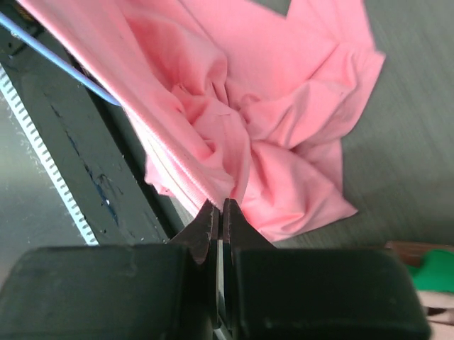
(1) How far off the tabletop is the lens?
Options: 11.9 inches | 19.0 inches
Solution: 11.9 inches
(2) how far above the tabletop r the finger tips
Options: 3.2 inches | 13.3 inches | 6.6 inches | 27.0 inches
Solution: 6.6 inches
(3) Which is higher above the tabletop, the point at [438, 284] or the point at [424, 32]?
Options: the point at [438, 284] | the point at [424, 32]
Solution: the point at [438, 284]
